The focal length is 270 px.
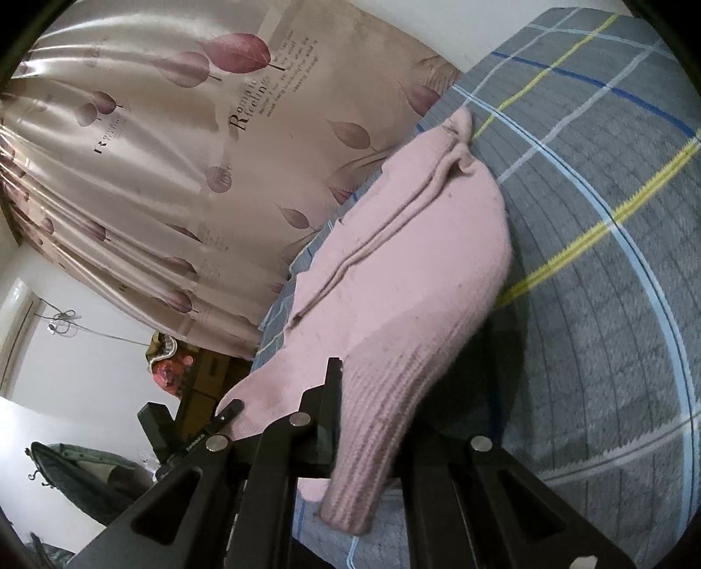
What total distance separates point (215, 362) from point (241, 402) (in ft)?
3.427

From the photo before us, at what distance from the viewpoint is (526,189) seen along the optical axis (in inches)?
6.25

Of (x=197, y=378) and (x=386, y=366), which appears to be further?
(x=197, y=378)

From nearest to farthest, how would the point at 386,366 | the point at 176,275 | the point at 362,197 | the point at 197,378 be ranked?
the point at 386,366 < the point at 362,197 < the point at 176,275 < the point at 197,378

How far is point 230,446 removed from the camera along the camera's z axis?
6.7 cm

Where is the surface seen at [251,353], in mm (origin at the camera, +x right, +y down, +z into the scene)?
(-503, 297, 1286)

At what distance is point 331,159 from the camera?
1.649 feet

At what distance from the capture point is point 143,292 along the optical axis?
917mm

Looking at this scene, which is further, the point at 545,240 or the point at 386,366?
the point at 545,240

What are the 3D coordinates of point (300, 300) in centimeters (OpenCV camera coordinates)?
(-9.7, 0.9, 52.0)

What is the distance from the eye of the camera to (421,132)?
383 millimetres

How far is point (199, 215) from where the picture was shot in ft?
2.106

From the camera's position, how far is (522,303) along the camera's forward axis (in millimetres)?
133

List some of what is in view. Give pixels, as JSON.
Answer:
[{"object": "plaid blanket", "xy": [614, 262]}]

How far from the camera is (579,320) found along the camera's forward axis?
3.74 inches

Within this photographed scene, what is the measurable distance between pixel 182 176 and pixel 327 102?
42.9cm

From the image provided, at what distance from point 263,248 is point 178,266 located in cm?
35.1

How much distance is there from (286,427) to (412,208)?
266 mm
